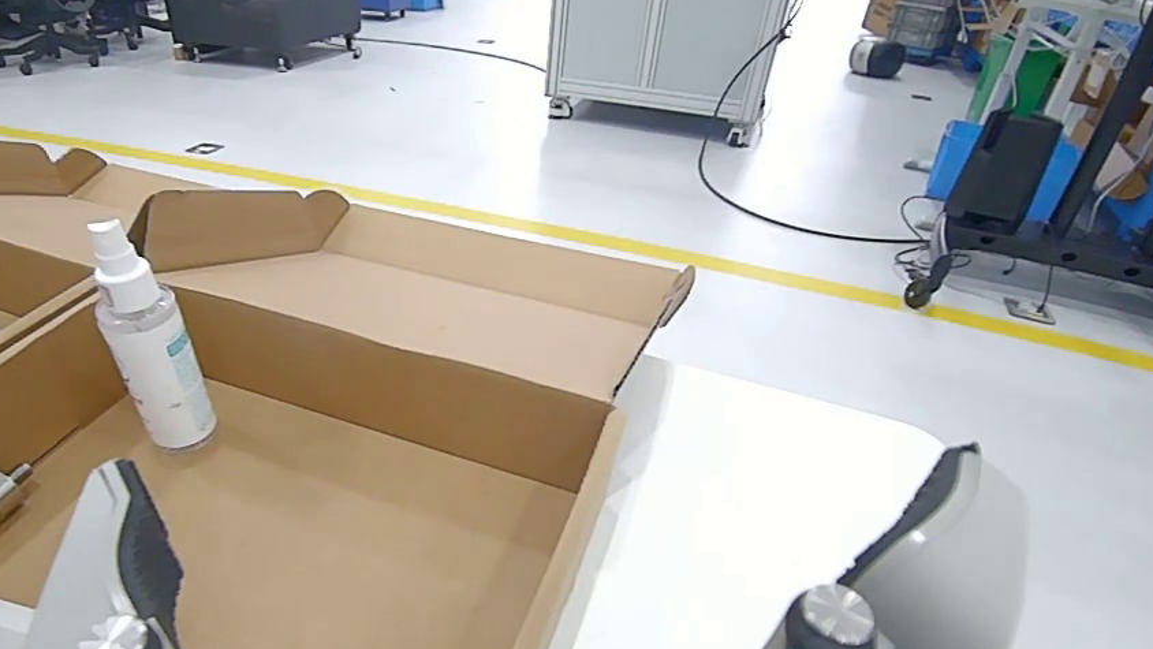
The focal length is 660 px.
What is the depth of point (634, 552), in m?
0.345
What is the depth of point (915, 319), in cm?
171.8
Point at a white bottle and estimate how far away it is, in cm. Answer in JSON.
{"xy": [138, 317], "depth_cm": 32.8}
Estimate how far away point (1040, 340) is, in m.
1.663
